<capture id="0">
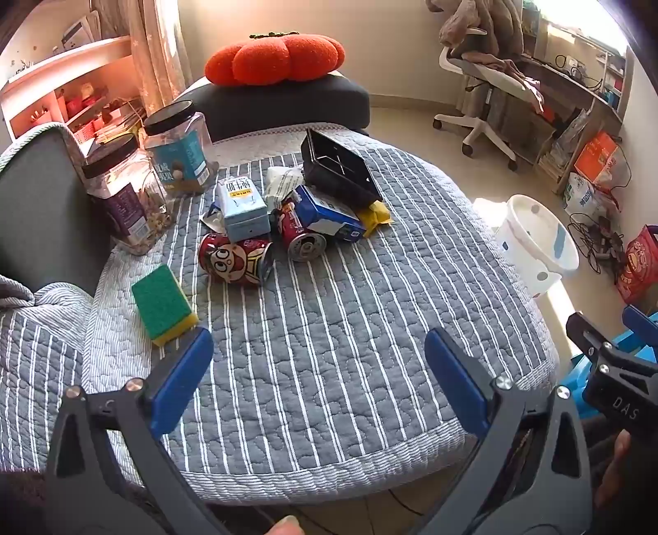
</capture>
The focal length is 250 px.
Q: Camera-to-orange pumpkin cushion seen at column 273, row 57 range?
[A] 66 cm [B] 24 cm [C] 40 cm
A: [C] 40 cm
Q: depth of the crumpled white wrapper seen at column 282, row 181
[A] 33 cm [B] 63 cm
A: [A] 33 cm
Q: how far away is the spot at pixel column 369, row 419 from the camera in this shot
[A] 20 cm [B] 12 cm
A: [A] 20 cm
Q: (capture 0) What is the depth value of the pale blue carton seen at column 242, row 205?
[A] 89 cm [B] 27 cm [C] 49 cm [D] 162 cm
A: [B] 27 cm
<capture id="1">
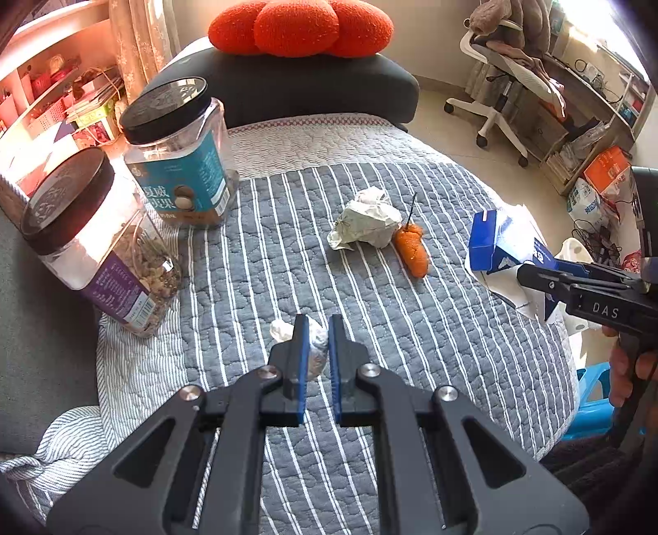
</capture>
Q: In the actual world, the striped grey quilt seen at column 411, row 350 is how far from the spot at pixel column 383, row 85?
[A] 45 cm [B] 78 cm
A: [A] 45 cm
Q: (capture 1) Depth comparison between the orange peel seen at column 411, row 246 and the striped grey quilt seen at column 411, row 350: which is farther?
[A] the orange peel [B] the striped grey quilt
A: [A] the orange peel
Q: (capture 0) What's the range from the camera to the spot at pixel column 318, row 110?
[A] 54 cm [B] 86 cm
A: [A] 54 cm
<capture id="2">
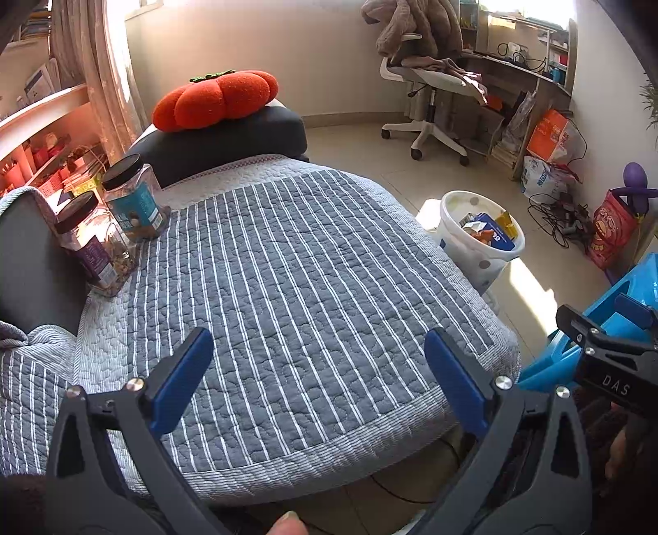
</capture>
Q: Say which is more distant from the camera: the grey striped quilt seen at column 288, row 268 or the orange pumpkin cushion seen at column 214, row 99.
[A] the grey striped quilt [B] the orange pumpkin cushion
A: [B] the orange pumpkin cushion
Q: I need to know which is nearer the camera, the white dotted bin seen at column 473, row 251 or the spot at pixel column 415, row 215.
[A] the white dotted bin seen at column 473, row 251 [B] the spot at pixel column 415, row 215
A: [A] the white dotted bin seen at column 473, row 251
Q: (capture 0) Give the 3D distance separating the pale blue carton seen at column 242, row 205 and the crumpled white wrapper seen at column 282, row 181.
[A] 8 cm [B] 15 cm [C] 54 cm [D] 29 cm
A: [A] 8 cm
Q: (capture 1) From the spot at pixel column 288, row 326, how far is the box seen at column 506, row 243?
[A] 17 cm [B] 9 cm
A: [A] 17 cm
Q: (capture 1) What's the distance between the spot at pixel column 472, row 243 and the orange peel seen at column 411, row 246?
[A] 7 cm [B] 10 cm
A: [B] 10 cm
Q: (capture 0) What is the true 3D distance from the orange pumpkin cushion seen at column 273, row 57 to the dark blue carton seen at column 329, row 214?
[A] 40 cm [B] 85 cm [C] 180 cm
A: [A] 40 cm
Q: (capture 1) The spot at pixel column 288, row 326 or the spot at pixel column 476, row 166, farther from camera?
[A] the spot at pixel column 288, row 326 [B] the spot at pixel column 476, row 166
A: [B] the spot at pixel column 476, row 166
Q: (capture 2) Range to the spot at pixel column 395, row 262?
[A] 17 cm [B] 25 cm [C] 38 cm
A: [C] 38 cm
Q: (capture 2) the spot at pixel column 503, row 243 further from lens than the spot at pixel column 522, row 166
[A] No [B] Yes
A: [A] No
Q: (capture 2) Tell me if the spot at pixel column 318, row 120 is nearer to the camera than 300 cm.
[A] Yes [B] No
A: [A] Yes
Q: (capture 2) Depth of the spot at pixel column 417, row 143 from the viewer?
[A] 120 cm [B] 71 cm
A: [A] 120 cm
